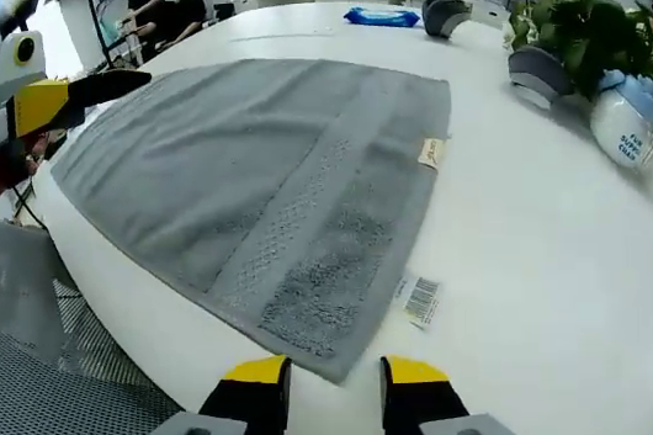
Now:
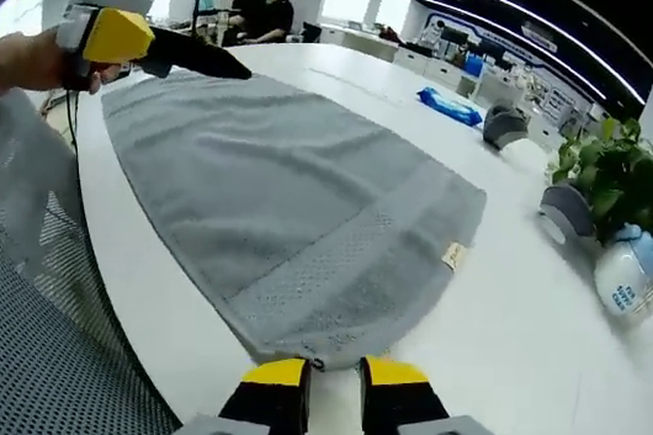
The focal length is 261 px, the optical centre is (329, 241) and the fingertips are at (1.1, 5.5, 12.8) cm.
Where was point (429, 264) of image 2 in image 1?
[406, 171]
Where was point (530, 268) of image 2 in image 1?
[521, 139]
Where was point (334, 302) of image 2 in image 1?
[313, 248]
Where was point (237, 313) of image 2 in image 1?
[221, 301]
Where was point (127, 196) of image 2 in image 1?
[101, 242]
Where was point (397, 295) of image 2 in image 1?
[380, 214]
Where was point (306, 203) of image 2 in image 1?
[256, 163]
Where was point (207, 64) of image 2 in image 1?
[119, 89]
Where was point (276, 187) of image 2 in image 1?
[224, 161]
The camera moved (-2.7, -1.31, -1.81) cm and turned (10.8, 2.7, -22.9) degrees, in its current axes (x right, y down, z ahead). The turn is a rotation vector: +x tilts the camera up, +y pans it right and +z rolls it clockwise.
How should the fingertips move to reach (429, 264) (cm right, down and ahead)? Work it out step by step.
Match in image 1: (406, 171)
Lens distortion: small
Corrected for the turn = (406, 171) rotated by (-10.8, -2.7, 22.9) degrees = (402, 253)
Parallax in x = 402 - 429 = -27 px
Pixels from centre = 402 - 329 = 73 px
Depth = (focal length * move right - pixels from centre * move ahead) / parallax = (261 * (-2.7) - 73 * (-1.81)) / (-27) = (-704.7 - (-132.13)) / (-27) = -572.57 / (-27) = 21.2 cm
Right of the camera: about 8.6 cm
Down from the camera: about 2.0 cm
From the fingertips = (right, down, depth) - fingertips = (8.6, 2.0, 21.2) - (1.1, 5.5, 12.8) = (7.5, -3.5, 8.4) cm
Between the fingers? no
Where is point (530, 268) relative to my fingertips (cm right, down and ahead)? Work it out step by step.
Match in image 1: (521, 139)
Lens distortion: too large to triangulate
Estimated depth: about 23.9 cm
Right of the camera: about 23.7 cm
Down from the camera: about 3.1 cm
From the fingertips = (right, down, depth) - fingertips = (23.7, 3.1, 23.9) - (1.1, 5.5, 12.8) = (22.6, -2.4, 11.1) cm
Between the fingers? no
